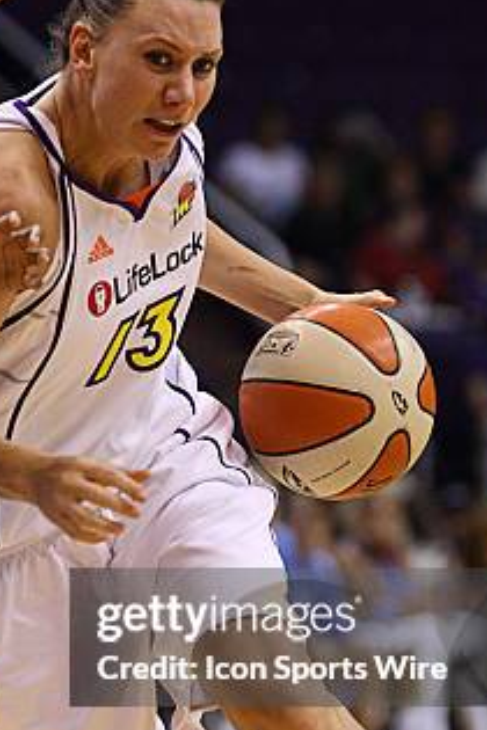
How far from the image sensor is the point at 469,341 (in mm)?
12459

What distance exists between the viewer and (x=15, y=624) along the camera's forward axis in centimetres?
437

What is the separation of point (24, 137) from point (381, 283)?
28.4ft

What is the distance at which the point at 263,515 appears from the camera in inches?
174

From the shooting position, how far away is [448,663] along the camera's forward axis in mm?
11573

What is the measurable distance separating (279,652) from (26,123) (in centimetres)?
102

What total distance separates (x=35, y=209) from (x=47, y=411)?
0.45 meters

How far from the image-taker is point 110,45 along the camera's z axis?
427 cm

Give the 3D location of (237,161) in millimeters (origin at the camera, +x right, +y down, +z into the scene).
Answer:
(-32, -1118, 13514)

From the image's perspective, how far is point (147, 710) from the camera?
4251 millimetres

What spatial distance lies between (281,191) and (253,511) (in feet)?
30.1

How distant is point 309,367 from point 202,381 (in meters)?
5.72

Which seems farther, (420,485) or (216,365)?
(420,485)

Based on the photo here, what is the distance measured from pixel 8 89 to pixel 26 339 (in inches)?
281

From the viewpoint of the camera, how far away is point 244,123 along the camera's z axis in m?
14.7

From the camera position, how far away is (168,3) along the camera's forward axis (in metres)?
4.23

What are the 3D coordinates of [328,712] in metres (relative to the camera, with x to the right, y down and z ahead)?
(0.14, 0.59, 4.14)

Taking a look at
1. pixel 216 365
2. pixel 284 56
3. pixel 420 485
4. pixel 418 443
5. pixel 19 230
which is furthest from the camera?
pixel 284 56

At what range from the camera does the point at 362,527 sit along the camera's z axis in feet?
37.5

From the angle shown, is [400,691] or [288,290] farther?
[400,691]

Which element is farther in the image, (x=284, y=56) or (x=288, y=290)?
(x=284, y=56)

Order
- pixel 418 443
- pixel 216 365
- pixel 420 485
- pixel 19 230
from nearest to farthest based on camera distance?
pixel 19 230
pixel 418 443
pixel 216 365
pixel 420 485

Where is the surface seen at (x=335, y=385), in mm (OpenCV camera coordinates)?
(164, 37, 4416)
